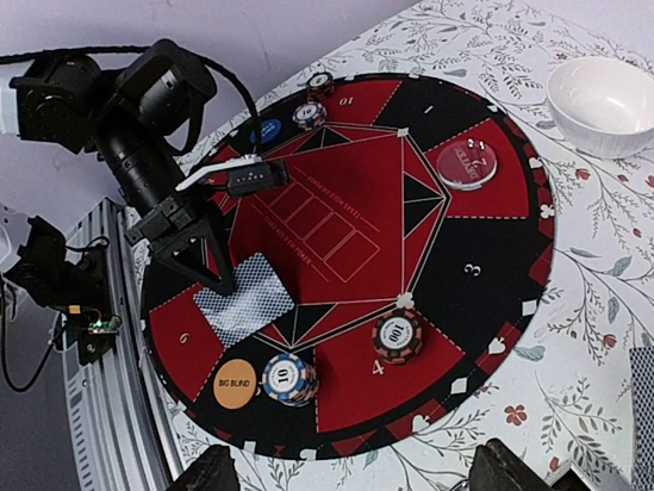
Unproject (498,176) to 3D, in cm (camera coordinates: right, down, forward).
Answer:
(16.4, -6.7, 36.4)

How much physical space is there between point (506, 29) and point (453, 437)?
52.8 centimetres

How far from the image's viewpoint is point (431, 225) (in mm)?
367

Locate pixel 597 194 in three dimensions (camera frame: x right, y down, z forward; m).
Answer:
(0.247, -0.048, 0.314)

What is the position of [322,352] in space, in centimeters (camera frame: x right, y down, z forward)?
(-0.5, 9.2, 34.4)

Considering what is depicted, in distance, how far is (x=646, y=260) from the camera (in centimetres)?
26.6

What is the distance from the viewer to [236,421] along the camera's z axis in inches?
13.38

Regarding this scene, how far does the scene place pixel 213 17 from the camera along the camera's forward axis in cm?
55.0

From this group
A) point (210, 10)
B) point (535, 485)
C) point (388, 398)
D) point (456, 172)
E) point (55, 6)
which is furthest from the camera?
point (210, 10)

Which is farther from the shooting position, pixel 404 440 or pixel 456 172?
pixel 456 172

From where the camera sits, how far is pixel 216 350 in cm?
38.9

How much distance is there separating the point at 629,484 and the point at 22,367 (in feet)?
2.616

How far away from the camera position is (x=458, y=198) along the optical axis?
1.216 feet

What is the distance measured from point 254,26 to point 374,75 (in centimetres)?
23.0

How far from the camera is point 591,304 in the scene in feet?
0.892

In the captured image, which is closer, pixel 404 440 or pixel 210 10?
pixel 404 440

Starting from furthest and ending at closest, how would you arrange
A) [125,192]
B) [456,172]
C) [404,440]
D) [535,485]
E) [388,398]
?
[456,172] > [125,192] > [388,398] > [404,440] > [535,485]

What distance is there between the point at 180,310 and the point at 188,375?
0.269 ft

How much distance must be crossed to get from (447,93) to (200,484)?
0.477 meters

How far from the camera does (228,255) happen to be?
36.9 cm

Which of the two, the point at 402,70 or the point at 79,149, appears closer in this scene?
the point at 79,149

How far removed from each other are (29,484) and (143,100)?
0.539 m

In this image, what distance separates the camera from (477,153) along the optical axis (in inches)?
15.00
